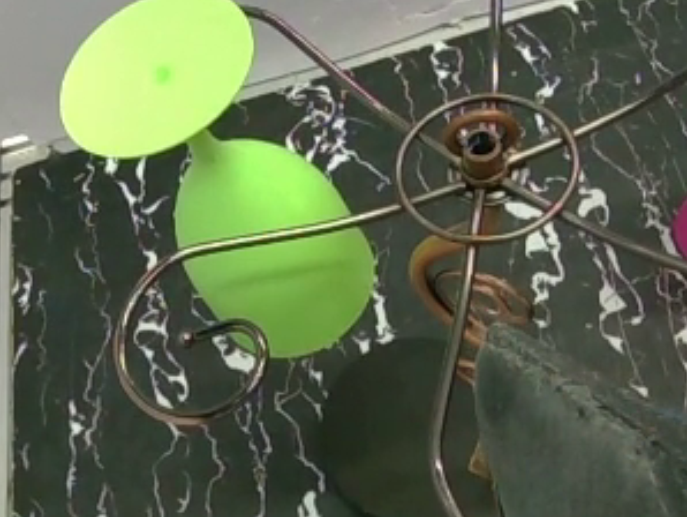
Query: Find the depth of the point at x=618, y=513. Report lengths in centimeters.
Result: Looks like 10.0 centimeters.
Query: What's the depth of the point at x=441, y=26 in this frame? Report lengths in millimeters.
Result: It's 745 millimeters away.
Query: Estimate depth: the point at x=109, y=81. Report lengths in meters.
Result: It's about 0.319 meters away.
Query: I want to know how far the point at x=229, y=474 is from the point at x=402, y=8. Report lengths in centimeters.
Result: Roughly 39.6 centimeters.
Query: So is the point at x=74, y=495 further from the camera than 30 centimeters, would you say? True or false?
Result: true
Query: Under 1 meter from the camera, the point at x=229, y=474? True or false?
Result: true
